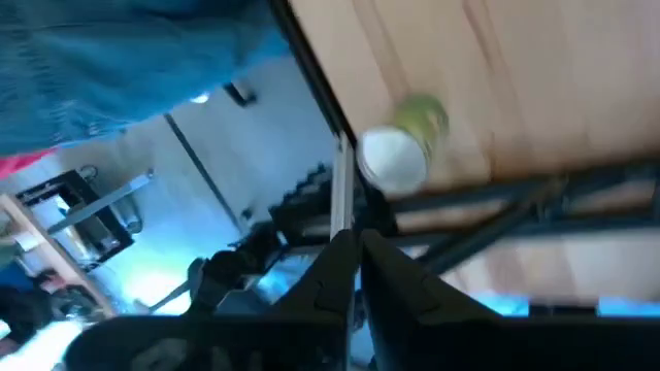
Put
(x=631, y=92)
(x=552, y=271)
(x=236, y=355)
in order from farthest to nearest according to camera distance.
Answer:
(x=552, y=271) → (x=631, y=92) → (x=236, y=355)

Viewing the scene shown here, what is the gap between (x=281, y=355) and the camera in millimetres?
35

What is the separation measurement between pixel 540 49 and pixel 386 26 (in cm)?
14.8

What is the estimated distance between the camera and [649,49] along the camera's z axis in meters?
0.26

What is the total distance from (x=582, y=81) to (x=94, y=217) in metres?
3.24

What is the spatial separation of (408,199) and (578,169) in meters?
0.19

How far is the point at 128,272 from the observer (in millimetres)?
3664

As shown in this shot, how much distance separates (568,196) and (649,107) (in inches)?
3.77

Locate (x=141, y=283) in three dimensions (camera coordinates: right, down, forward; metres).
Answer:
(-2.070, 1.100, 3.666)

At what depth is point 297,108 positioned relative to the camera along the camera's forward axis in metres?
1.48

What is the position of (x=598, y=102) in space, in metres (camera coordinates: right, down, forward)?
(0.239, -0.073, 0.293)

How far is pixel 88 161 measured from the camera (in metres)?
2.99

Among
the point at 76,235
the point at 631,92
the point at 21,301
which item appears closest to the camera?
the point at 631,92

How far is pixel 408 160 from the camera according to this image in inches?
12.75

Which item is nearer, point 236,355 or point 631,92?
point 236,355

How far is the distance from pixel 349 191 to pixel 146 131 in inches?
88.37

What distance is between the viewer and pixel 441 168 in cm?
40.5

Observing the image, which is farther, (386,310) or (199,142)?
(199,142)

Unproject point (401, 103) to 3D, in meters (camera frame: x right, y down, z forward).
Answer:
(0.084, -0.093, 0.383)

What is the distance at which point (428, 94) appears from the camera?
36.5 centimetres

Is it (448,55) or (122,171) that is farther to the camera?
(122,171)

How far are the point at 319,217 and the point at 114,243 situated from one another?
9.613ft

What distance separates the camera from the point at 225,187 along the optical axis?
6.913ft
